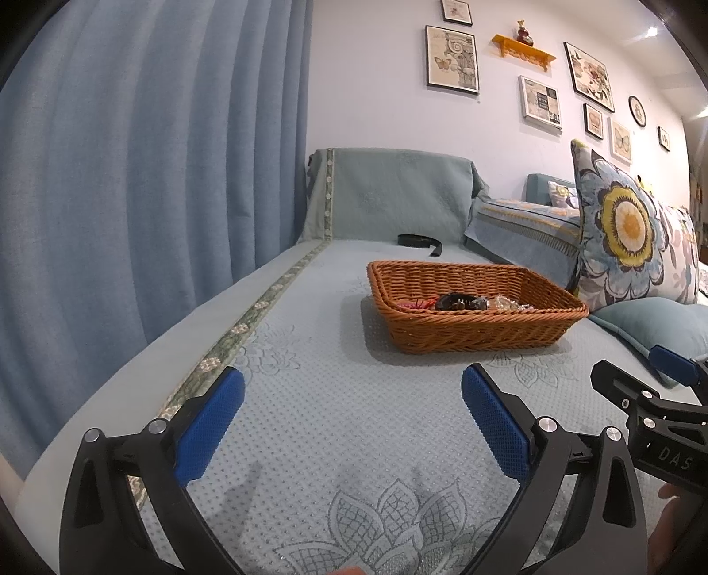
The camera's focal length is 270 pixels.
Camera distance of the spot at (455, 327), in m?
0.255 m
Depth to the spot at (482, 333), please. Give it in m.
0.273 m
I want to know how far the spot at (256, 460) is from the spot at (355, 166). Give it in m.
1.255 m
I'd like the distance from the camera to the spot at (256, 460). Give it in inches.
6.2 in
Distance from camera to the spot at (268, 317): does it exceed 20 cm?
yep
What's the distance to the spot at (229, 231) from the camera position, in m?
0.725 m
